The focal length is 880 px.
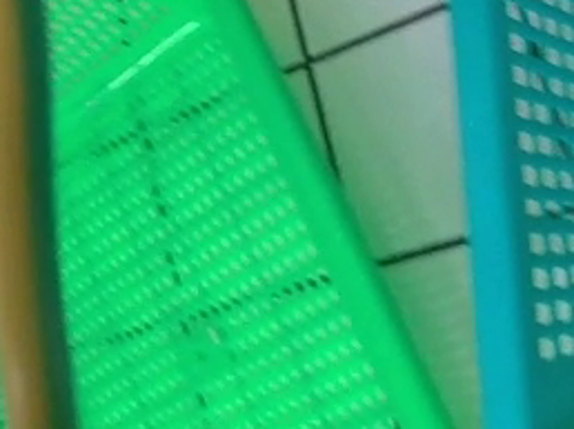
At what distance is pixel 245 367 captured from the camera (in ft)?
1.37

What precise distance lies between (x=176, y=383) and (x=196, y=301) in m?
0.04

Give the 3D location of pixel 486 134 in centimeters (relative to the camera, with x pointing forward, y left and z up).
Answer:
(26.2, -5.9, 2.4)

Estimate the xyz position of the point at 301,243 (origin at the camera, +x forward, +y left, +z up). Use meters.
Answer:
(0.406, -0.006, -0.013)

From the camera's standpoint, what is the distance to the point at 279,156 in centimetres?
30.8

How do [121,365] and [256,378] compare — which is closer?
[256,378]

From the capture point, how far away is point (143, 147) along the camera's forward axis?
453 mm

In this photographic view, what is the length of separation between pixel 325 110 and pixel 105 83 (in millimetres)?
128

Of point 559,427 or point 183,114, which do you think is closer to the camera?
point 559,427

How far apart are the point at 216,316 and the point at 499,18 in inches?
8.51

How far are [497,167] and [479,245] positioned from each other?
0.92 inches

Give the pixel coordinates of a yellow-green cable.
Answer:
(5, 178)

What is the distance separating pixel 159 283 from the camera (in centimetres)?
44.5

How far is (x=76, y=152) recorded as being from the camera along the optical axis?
47.5cm

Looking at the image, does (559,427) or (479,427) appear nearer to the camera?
(559,427)

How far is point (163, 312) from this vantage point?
0.44 metres

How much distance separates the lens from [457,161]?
376 mm

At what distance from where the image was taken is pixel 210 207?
432 mm
